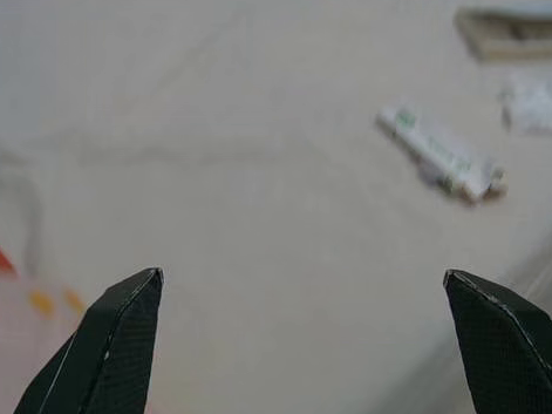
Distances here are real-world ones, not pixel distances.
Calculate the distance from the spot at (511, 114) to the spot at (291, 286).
That's roughly 12.0 inches.
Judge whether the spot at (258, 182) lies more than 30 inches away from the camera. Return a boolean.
false
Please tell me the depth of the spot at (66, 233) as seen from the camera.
14.3 inches, roughly.
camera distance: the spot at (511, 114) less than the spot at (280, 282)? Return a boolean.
false
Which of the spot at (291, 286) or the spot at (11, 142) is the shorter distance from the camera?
The spot at (291, 286) is closest.
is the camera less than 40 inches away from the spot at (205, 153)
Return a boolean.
true
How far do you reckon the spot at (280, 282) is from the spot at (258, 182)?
About 4.4 inches.
